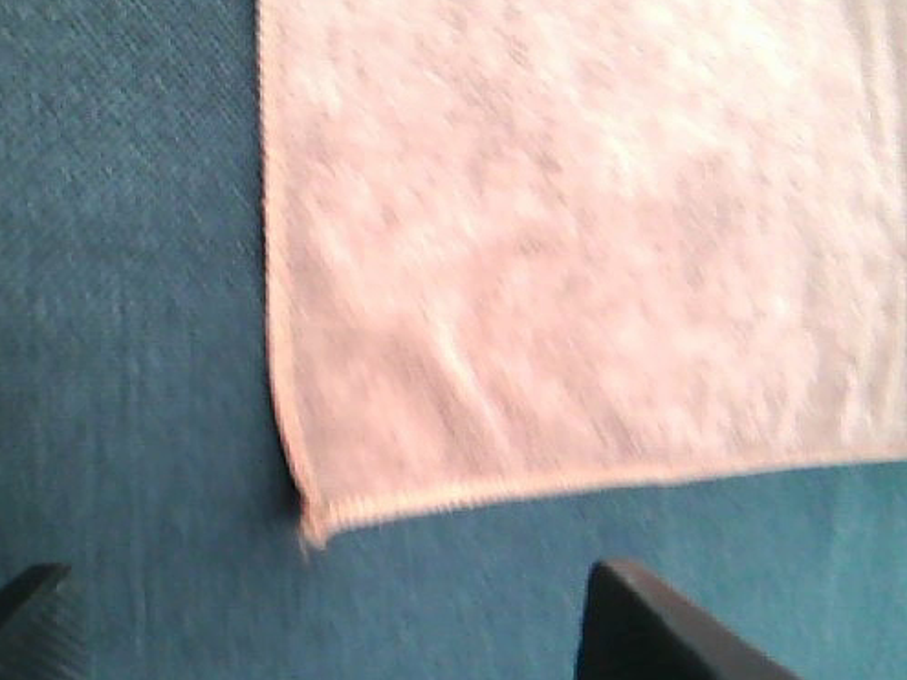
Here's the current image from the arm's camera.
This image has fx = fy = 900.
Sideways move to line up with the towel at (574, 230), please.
Right by 0.072 m
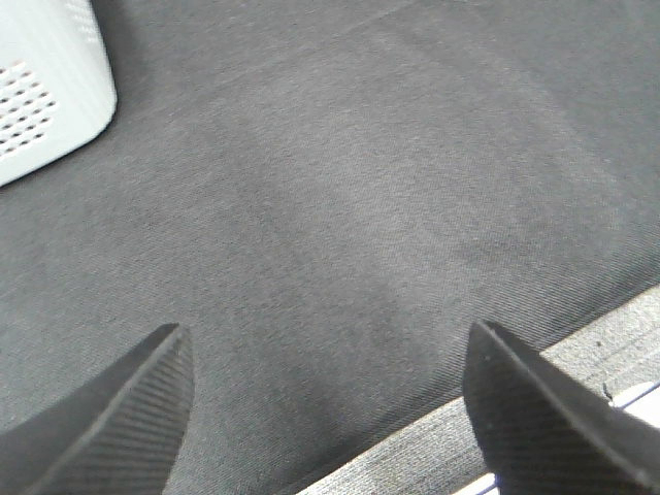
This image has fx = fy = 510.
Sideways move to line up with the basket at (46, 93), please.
Left by 0.181 m
